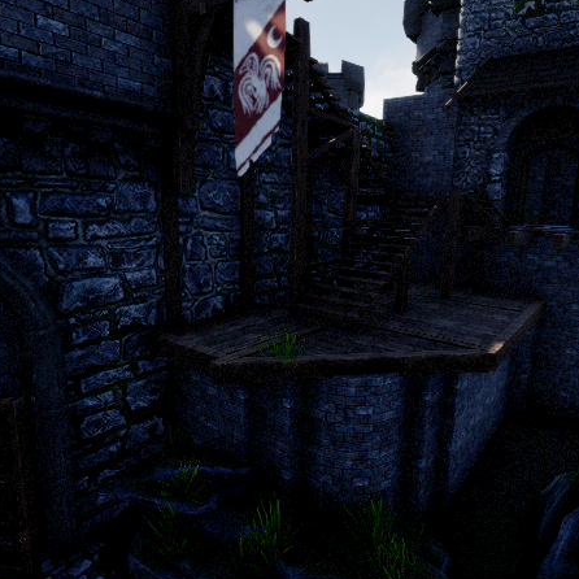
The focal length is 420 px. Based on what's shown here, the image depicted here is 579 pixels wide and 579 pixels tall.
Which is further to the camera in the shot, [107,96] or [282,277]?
[282,277]

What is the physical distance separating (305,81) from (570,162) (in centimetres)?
1434

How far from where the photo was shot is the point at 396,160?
52.3 feet

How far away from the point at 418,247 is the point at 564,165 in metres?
8.04

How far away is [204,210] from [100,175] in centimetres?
246

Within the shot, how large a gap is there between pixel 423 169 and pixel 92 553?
581 inches

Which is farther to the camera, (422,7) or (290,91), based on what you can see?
(422,7)

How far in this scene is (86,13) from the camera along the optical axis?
6.90 metres

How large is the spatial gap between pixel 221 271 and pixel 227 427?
12.1ft

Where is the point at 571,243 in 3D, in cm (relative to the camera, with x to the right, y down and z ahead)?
(877, -142, 1206)

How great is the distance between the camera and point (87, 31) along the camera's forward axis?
6.95 meters

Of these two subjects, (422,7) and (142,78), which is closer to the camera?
(142,78)

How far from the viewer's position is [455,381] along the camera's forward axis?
28.6 ft

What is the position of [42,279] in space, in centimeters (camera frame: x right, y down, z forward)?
(-414, -17, 749)

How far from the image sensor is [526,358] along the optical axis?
13.1 m

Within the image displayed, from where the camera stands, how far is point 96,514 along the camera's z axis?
29.2 feet

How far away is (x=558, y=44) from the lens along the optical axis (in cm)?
1204

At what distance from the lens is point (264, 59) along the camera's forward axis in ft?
21.1

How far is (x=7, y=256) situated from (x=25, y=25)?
3410 mm

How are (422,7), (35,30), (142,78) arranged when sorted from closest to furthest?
(35,30), (142,78), (422,7)

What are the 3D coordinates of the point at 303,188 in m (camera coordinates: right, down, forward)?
(0.35, -2.29, 9.42)

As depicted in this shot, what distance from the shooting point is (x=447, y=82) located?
19.0 meters

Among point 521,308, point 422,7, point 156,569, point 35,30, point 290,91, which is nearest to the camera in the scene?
point 35,30
